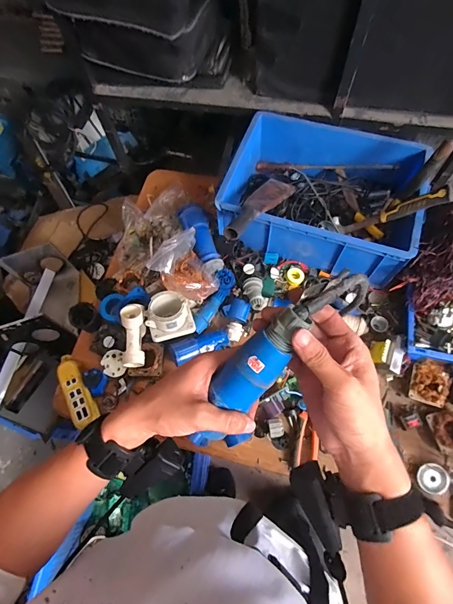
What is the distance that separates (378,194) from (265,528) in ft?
3.065

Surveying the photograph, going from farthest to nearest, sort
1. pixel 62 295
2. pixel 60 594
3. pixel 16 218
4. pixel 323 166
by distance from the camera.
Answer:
pixel 16 218 > pixel 62 295 > pixel 323 166 > pixel 60 594

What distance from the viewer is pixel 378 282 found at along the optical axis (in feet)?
2.860

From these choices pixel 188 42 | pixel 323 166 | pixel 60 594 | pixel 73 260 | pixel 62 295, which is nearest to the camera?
pixel 60 594

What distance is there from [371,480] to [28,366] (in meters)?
1.175

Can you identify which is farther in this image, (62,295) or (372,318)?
(62,295)

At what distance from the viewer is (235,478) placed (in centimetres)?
131.3

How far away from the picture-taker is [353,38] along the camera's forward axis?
75.9 centimetres

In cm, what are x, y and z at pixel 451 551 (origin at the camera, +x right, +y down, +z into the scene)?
(83.7, 92.7, 123.8)

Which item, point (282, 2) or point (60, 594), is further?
point (282, 2)

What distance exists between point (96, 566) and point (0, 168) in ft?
6.501

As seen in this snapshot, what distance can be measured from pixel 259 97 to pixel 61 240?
0.905 m

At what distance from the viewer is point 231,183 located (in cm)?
86.1

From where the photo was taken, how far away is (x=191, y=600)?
314 mm

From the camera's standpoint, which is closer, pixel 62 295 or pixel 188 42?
pixel 188 42

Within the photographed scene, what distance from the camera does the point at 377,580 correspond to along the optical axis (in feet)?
0.901

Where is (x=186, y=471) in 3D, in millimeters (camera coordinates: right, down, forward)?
(-143, 612, 1201)

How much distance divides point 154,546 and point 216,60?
1.103 m

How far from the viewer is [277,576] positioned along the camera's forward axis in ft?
1.330

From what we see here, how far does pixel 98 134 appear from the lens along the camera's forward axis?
58.50 inches

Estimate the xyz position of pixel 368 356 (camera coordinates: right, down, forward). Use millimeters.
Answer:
(122, 47, 286)

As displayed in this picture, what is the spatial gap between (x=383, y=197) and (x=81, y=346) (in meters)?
0.969

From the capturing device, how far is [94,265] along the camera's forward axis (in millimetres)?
1307
